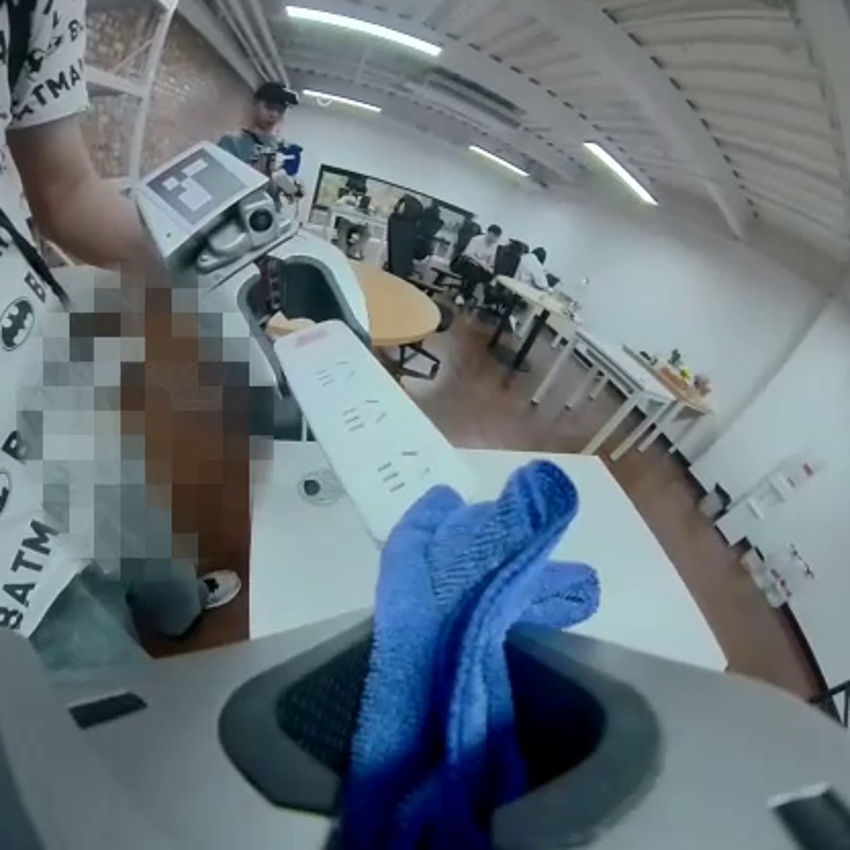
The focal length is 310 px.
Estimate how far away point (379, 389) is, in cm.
16.7
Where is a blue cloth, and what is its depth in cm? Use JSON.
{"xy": [458, 746], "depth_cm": 6.6}
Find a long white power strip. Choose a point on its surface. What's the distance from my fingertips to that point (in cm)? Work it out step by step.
Where the fingertips would meet: pixel (421, 606), depth ~ 10.7 cm
Long white power strip: pixel (385, 450), depth ~ 14.0 cm
Ahead = object depth - fingertip depth = 14.0 - 10.7 = 3.3 cm
Right of the fingertips ~ -1.9 cm
Down from the fingertips ~ -5.8 cm
Distance = sqrt(ahead**2 + right**2 + down**2) = sqrt(3.3**2 + (-1.9)**2 + (-5.8)**2) = 6.9 cm
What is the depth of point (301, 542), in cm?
35.6
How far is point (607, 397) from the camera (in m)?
3.758
